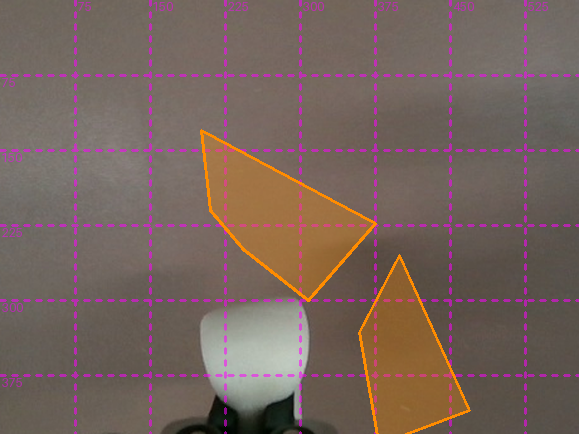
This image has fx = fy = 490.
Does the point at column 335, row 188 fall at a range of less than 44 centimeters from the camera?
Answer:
Yes
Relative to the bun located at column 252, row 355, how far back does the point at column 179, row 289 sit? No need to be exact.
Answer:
~12 centimeters
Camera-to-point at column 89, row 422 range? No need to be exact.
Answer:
~28 centimeters
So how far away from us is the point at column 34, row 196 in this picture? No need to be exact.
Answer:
~26 centimeters
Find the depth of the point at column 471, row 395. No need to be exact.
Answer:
~27 centimeters
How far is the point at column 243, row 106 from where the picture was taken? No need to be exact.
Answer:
~25 centimeters
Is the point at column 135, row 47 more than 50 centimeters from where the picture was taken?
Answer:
No
